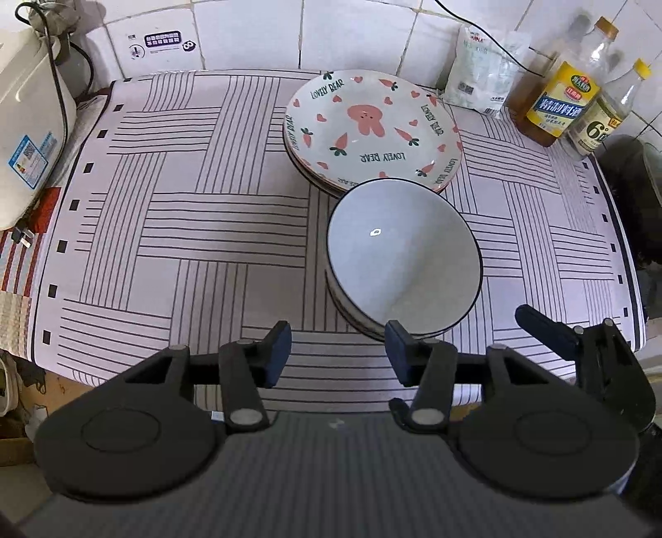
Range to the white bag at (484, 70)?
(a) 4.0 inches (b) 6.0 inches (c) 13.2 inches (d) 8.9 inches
c
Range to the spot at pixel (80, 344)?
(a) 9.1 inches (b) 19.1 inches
a
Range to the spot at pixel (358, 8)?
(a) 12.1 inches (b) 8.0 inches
a
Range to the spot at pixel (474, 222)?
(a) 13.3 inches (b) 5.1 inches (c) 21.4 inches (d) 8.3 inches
a
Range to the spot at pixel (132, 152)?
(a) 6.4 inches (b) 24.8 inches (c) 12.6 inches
c
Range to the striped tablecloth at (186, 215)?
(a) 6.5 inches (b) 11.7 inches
b
